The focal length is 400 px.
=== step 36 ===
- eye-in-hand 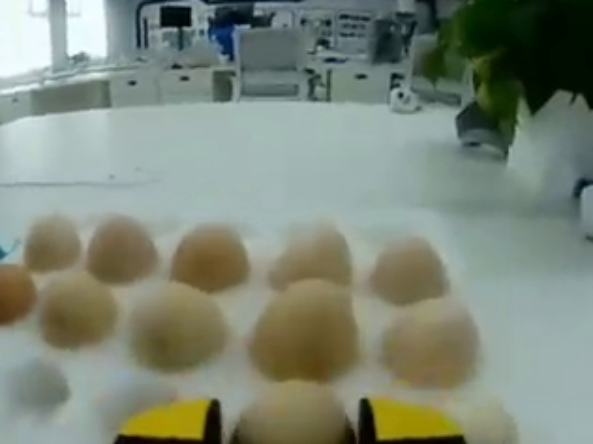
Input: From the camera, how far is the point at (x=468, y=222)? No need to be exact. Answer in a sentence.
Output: The depth is 335 millimeters.
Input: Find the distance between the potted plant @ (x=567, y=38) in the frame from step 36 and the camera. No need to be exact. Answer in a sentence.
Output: The camera is 276 millimeters from the potted plant @ (x=567, y=38) in the frame from step 36.
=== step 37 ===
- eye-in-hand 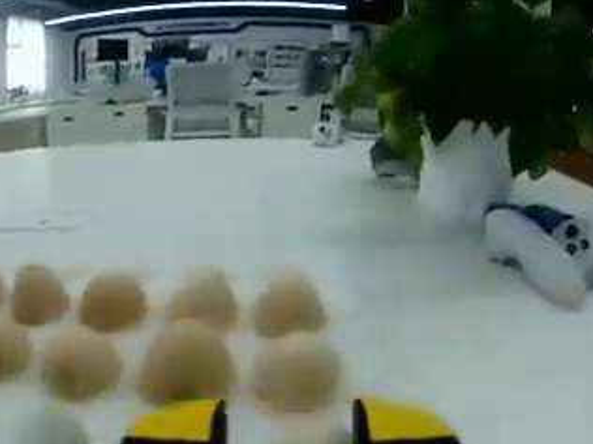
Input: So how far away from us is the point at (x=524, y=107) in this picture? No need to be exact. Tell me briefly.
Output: Somewhere near 344 millimeters.
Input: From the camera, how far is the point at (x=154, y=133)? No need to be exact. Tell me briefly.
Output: Around 2504 millimeters.
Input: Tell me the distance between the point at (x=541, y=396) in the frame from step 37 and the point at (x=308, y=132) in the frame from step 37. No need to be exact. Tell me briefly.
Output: roughly 2475 millimeters
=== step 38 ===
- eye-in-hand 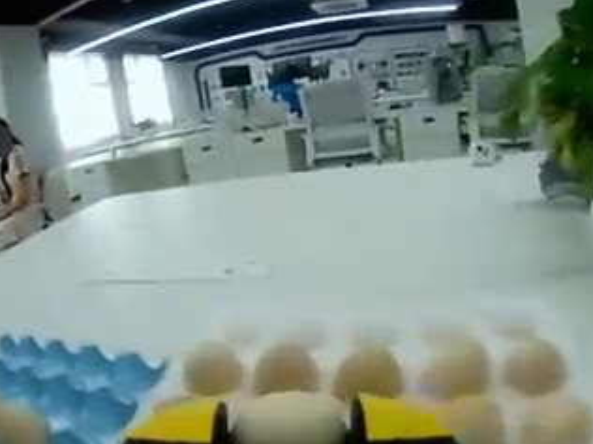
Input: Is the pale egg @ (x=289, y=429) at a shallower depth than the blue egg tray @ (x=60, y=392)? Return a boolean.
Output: true
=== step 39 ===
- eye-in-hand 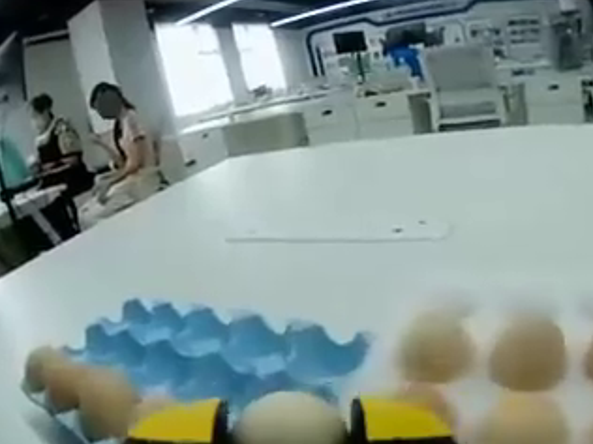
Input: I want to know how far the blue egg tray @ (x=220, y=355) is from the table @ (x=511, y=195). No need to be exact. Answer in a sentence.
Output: I'd say 405 millimeters.
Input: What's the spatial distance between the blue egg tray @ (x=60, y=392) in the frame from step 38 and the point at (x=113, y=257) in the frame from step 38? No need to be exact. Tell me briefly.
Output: Looks like 399 millimeters.
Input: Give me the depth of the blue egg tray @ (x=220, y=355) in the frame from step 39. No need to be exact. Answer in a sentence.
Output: That's 232 millimeters.
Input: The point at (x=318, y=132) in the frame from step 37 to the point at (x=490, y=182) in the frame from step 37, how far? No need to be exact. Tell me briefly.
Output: 528 millimeters or so.
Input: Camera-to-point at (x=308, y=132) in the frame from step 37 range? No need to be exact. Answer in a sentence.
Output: The camera is 2559 millimeters from the point at (x=308, y=132) in the frame from step 37.
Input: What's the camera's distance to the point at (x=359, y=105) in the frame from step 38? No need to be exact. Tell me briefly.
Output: Roughly 2427 millimeters from the viewpoint.
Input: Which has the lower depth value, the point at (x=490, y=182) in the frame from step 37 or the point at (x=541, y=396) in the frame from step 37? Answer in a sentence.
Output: The point at (x=541, y=396) in the frame from step 37 is in front.
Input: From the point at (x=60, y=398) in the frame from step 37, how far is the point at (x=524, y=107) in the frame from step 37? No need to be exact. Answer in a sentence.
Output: My estimate is 442 millimeters.
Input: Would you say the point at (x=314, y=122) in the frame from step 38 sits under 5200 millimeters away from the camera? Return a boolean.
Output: true
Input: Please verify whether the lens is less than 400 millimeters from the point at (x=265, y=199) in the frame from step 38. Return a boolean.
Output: false
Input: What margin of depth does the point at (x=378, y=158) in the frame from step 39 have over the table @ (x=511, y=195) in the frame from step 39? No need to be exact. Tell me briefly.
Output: Roughly 336 millimeters.
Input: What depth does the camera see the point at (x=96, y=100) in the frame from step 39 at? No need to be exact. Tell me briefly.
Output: 2067 millimeters.
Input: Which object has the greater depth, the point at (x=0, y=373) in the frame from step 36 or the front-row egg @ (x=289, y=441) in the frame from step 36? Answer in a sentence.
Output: I think the point at (x=0, y=373) in the frame from step 36.
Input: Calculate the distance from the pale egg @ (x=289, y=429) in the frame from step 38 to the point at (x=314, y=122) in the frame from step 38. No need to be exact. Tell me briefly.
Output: Estimated: 2512 millimeters.
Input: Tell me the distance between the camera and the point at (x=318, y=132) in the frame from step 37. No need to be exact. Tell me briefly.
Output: Maybe 900 millimeters.
